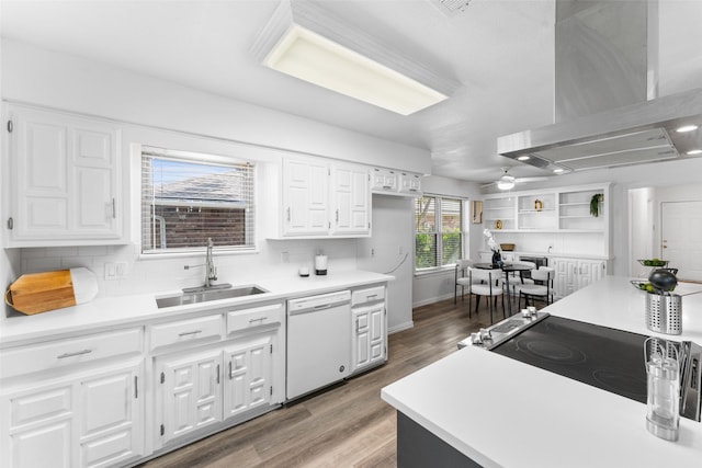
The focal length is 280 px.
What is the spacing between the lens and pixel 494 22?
5.00 ft

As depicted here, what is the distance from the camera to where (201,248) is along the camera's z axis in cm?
258

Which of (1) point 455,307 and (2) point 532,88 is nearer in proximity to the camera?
(2) point 532,88

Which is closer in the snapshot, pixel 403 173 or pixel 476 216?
pixel 403 173

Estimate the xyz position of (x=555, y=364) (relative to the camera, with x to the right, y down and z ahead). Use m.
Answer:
(0.86, 0.55, 1.20)

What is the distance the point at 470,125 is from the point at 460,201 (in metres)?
3.62

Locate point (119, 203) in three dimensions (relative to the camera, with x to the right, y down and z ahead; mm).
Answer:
(-1610, -213, 1975)

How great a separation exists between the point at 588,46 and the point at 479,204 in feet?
18.5

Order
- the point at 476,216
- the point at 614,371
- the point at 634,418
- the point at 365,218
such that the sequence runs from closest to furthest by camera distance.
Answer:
1. the point at 634,418
2. the point at 614,371
3. the point at 365,218
4. the point at 476,216

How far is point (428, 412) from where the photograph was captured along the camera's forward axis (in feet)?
2.80

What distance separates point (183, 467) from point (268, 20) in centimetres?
267

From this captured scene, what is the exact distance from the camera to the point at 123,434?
1.70 metres

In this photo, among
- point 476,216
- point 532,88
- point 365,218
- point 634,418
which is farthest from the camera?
point 476,216

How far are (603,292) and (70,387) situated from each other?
3.86 m

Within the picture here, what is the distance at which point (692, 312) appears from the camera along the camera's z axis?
183 cm

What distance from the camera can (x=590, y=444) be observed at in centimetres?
72

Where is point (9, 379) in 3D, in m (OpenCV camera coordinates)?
(-1.73, 0.74, 1.44)

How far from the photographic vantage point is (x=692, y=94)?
3.18ft

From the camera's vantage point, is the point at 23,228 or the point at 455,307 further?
the point at 455,307

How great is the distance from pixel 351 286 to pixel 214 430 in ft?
4.92

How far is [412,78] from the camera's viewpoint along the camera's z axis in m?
1.91

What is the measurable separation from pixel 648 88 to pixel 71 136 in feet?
10.3

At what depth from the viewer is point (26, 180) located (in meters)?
1.70
